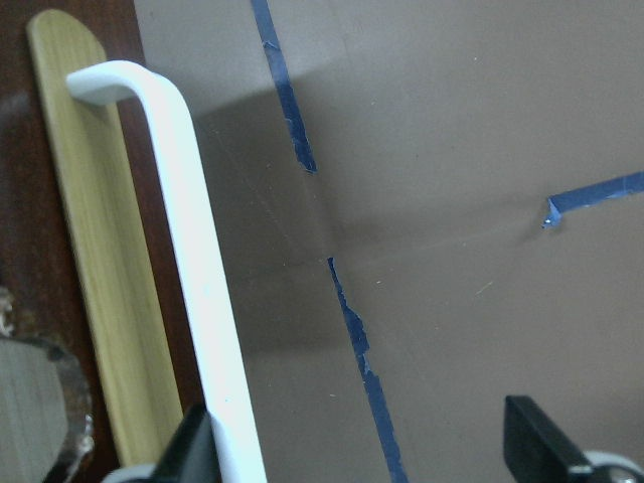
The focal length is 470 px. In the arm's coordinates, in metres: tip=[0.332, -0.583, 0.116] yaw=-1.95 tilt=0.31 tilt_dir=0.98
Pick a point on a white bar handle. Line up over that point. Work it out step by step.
White bar handle: pixel (106, 83)
Spot straight below the gripper: (405, 335)
Error right in the image ≈ -0.067 m
Error up in the image ≈ 0.109 m
Image right, in the arm's axes = (cos(yaw), sin(yaw)) = (cos(-1.95), sin(-1.95)) = (-0.370, -0.929)
Image up, in the arm's axes = (-sin(yaw), cos(yaw)) = (0.929, -0.370)
Move = error right × image right + error up × image up = -0.067 × (-0.370, -0.929) + 0.109 × (0.929, -0.370) = (0.126, 0.022) m
New position = tip + move = (0.332, -0.583) + (0.126, 0.022) = (0.458, -0.561) m
Length of the move = √(0.126² + 0.022²) = 0.128 m
Lined up already (within 0.02 m)? 0.128 ≥ 0.02, so no
